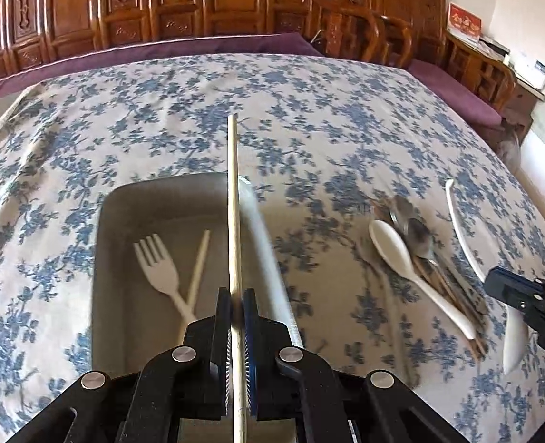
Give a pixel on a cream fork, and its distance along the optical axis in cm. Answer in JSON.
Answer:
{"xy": [161, 272], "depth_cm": 21.8}

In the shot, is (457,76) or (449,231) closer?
(449,231)

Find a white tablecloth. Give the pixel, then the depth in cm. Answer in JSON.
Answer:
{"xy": [333, 129], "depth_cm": 40.2}

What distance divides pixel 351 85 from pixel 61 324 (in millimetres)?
602

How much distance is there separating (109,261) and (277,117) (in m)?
0.309

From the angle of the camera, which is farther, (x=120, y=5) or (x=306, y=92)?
(x=120, y=5)

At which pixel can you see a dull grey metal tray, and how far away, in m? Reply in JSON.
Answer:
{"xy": [123, 205], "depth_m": 0.218}

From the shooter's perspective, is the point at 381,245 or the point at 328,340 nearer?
the point at 328,340

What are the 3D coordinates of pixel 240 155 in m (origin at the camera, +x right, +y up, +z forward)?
(-0.037, 0.078, 0.339)

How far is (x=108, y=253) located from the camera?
194 mm

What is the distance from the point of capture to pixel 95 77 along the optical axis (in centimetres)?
46.9

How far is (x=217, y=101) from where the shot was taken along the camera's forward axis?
42.1 centimetres

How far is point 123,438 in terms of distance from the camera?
44mm

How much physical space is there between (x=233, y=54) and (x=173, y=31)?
66.4cm

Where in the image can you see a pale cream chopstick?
[235, 234]

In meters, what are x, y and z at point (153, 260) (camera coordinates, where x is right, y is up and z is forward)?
(-0.095, -0.031, 0.219)

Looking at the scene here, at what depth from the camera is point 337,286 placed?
245mm

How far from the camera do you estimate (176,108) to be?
394 millimetres

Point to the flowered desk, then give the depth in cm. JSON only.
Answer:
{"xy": [142, 129], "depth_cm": 35.5}

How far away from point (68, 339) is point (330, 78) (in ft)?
1.966

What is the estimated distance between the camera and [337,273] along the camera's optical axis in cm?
25.3

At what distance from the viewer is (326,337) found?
0.214 m
